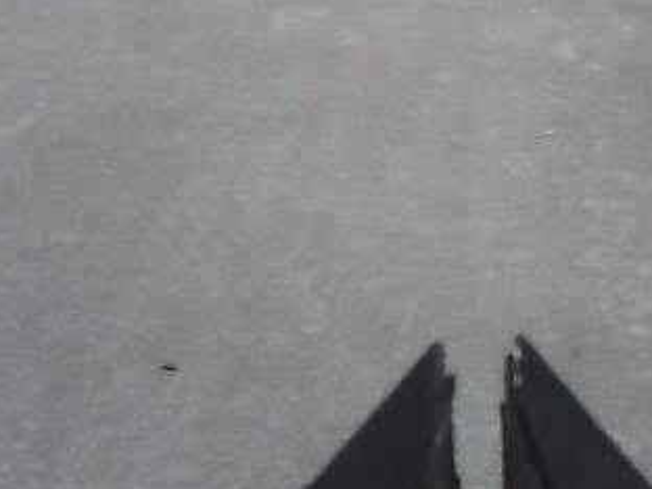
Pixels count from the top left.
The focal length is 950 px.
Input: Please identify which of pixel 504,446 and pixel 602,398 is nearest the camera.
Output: pixel 504,446
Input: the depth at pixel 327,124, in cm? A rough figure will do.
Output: 35 centimetres
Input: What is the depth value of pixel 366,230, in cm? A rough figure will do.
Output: 31 centimetres
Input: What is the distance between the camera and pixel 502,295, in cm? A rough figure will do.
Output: 29 centimetres
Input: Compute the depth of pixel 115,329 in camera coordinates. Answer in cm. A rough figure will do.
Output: 28 centimetres
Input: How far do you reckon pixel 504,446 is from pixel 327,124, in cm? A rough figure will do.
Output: 25 centimetres
